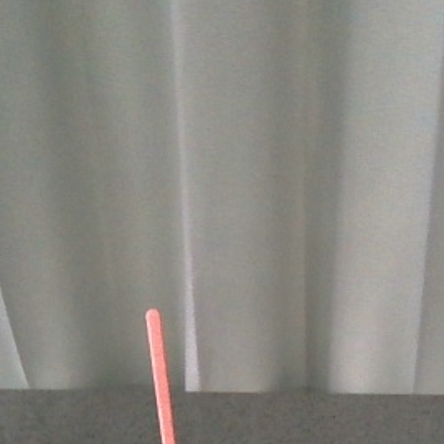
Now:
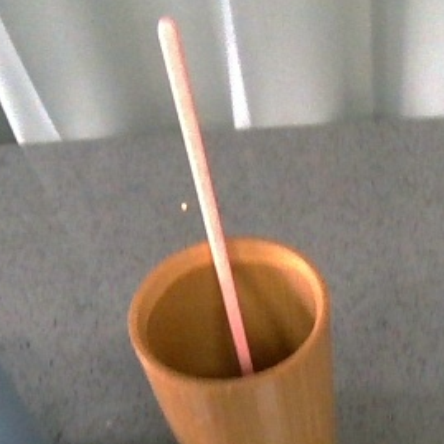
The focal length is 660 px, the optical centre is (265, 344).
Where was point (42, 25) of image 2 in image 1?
[32, 295]
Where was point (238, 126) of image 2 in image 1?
[189, 389]
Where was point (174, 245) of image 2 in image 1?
out of view
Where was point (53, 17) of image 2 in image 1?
[44, 290]
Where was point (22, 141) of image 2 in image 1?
out of view
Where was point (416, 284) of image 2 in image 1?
out of view
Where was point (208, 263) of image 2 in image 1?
out of view
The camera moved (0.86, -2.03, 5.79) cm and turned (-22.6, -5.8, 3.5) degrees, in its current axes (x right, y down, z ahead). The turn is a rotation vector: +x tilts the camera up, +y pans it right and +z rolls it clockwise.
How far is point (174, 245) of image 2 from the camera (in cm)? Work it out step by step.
Same point in image 1: out of view, so can't triangulate
Depth: about 48.0 cm
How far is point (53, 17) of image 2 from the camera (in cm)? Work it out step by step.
Same point in image 1: (44, 290)
Lens distortion: small
With the camera's turn undone = (44, 290) rotated by (22.6, 5.8, -3.5) degrees = (85, 24)
Parallax in x = 85 - 53 = 32 px
Pixels from centre = 85 - 265 = -180 px
Depth = (focal length * move right - pixels from centre * move ahead) / parallax = (660 * 0.86 - (-180) * 5.79) / 32 = (567.6 - (-1042.2)) / 32 = 1609.8 / 32 = 50.3 cm
